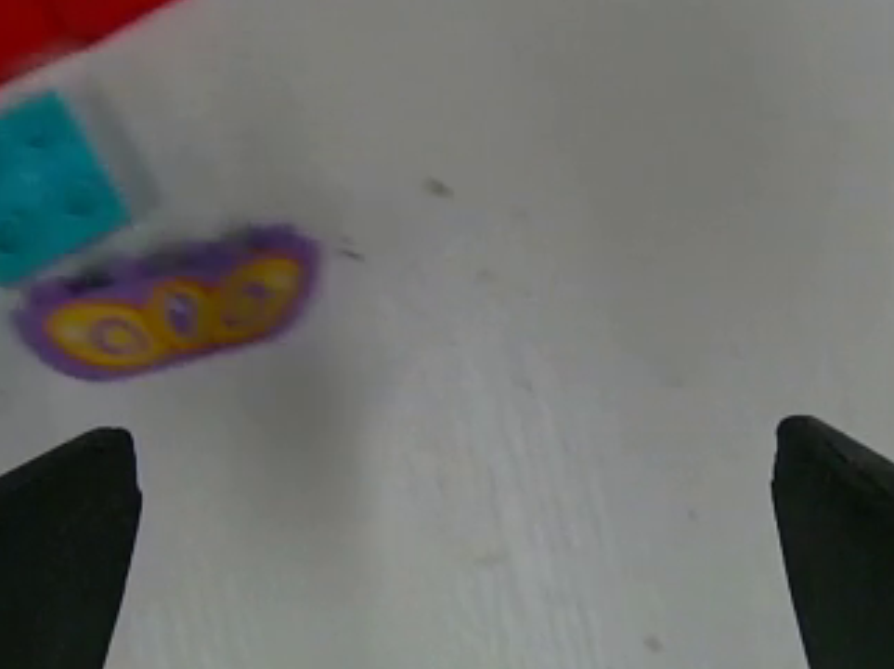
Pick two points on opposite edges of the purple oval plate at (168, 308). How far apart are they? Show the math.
Physical size ≈ 6.1 cm
Opposite edges: (25, 343), (319, 268)
Apparent size = √((319 - 25)² + (343 - 268)²) = 303 px
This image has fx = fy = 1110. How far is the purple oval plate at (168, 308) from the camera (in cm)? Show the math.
Distance from the camera = focal length · physical size / apparent size = 1110 · 6.1 / 303 = 22.3 cm
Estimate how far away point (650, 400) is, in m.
0.286
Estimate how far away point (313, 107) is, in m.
0.265
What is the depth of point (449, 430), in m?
0.272
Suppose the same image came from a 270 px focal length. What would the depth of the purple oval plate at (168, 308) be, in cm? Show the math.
Distance from the camera = focal length · physical size / apparent size = 270 · 6.1 / 303 = 5.4 cm
